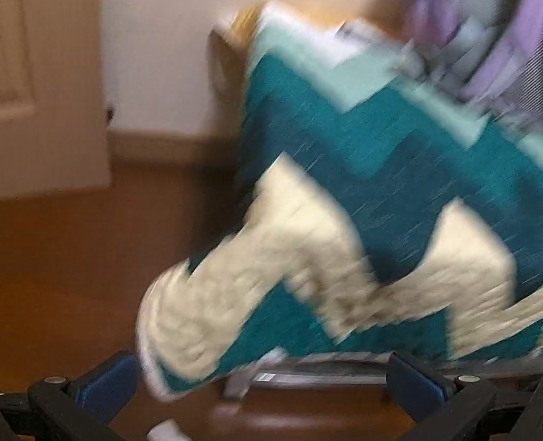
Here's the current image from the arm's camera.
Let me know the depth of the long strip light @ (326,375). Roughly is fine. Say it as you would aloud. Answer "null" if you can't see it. null
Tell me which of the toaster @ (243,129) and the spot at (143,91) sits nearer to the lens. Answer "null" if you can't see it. null
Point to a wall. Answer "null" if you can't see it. (172,15)
